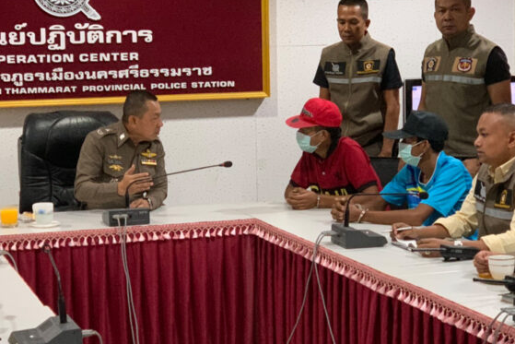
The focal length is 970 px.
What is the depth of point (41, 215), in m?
3.961
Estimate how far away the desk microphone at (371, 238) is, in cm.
343.9
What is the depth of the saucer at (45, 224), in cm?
397.5
